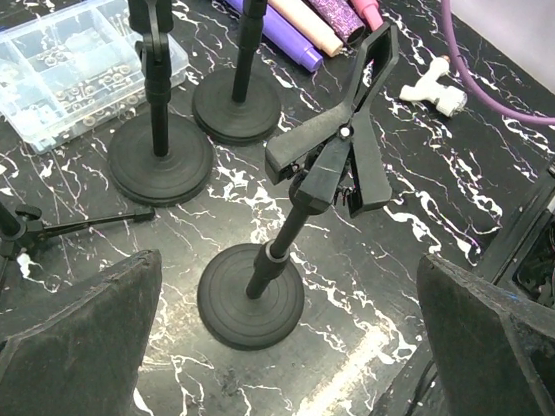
Give me the direct distance from the surface at [58, 317] to the surface at [251, 256].
37.0 cm
How far is the surface at [553, 88] from where the picture was taken?
69.2 cm
Report the depth value at the surface at [513, 381].
8.3 cm
what depth is the surface at [251, 256] at
45.6 cm
Along the viewing direction, how far away is the surface at [58, 317]?
8.8 cm
Is it more than 20 cm from the camera to the surface at [156, 197]?
yes
